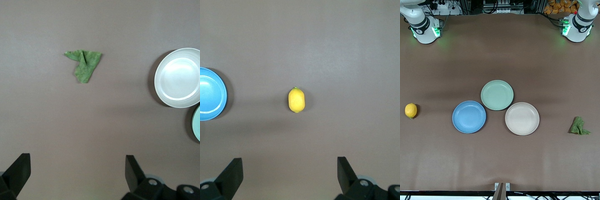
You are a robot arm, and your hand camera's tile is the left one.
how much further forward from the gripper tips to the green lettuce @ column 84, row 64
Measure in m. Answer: 0.371 metres
